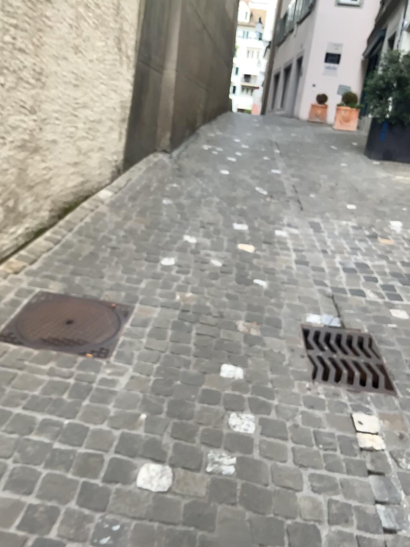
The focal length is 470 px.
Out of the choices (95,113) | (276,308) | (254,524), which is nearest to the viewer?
(254,524)

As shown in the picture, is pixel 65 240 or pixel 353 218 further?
pixel 353 218

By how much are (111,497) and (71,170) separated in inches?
97.3

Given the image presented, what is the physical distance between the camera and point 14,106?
245cm

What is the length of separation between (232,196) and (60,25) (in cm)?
216

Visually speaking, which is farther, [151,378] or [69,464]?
[151,378]

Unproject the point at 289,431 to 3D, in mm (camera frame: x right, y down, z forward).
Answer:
(314, 587, 1767)

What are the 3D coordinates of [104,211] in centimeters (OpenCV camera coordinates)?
(-77, -47, 364)

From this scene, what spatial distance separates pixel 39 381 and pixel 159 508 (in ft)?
2.34

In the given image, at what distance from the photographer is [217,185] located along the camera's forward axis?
4.81 meters

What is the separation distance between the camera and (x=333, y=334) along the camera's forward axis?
99.1 inches

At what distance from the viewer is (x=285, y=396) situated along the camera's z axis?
196 centimetres

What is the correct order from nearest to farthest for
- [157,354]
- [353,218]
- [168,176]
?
[157,354], [353,218], [168,176]

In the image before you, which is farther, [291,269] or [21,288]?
[291,269]

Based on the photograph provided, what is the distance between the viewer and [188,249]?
325cm

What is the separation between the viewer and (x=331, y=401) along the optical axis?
198cm

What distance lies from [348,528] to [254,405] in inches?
21.9

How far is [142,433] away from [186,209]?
257cm

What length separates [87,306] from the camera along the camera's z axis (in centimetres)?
240

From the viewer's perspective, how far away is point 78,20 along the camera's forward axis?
10.3 ft

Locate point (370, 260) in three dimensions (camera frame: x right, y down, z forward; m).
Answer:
(1.21, -0.10, 3.46)

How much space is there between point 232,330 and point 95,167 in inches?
84.4

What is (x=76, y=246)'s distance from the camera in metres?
3.02
